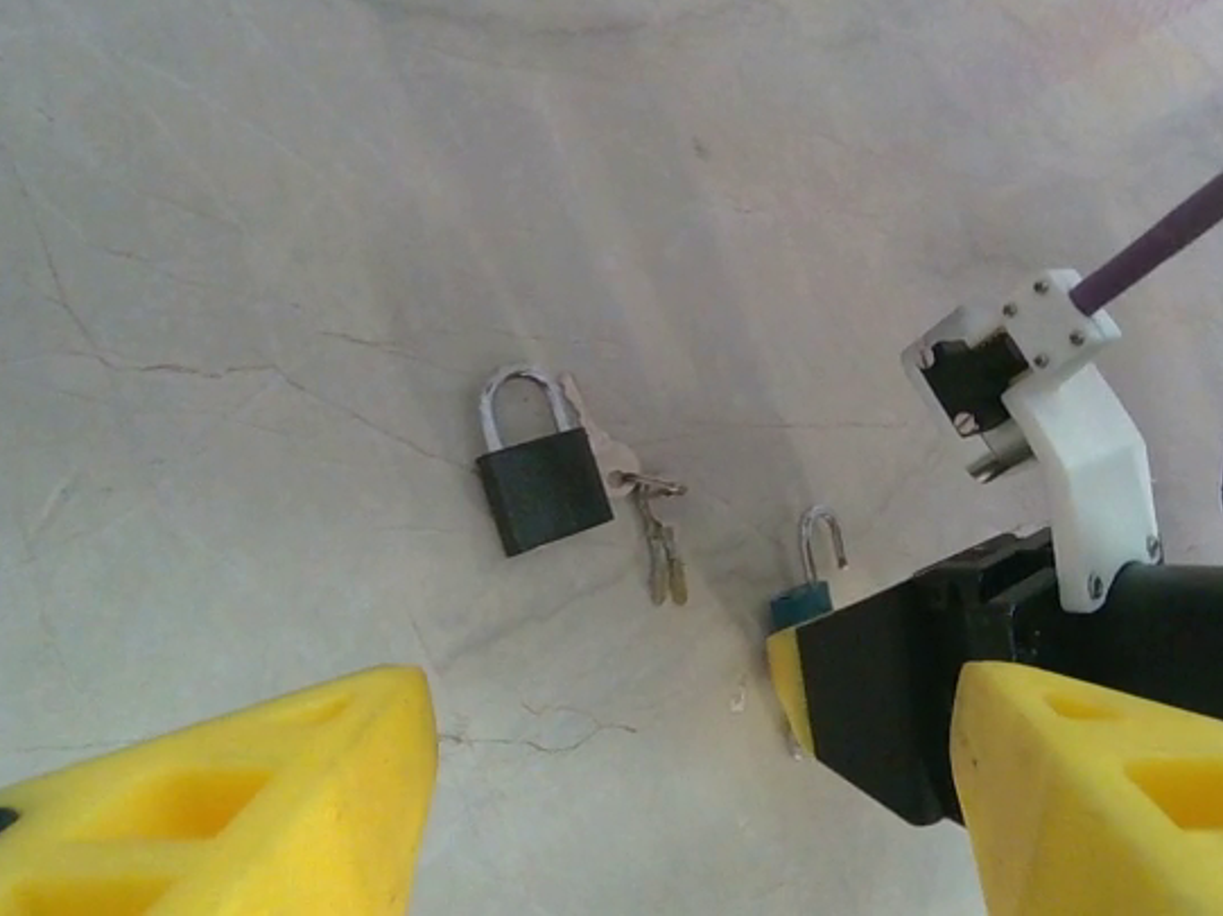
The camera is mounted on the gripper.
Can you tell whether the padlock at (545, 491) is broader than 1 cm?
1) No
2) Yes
2)
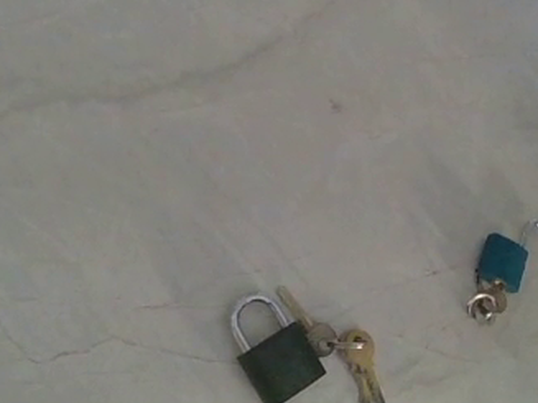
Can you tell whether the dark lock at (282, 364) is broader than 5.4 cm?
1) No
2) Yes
1)
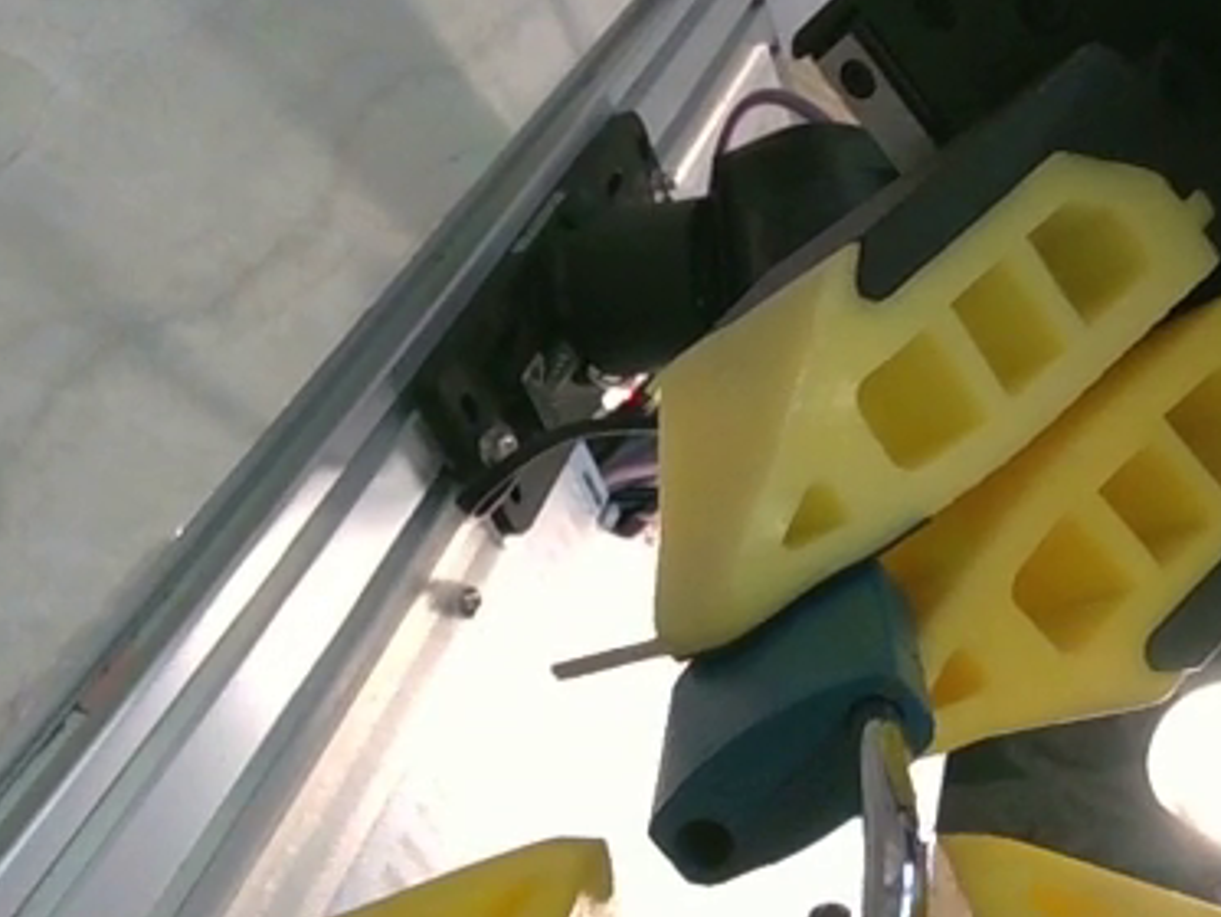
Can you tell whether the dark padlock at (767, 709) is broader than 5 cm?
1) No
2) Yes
1)
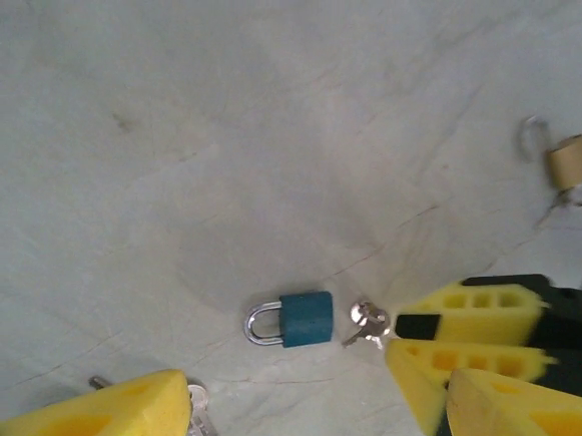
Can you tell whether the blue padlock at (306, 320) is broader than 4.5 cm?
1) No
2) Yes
1)
